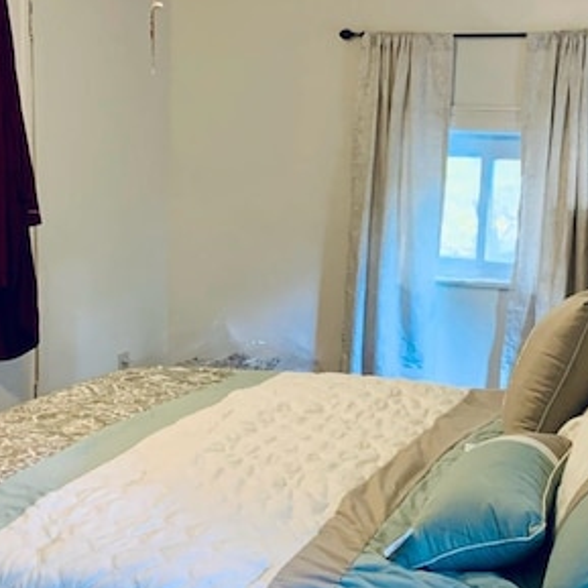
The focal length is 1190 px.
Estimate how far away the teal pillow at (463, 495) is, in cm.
204.7
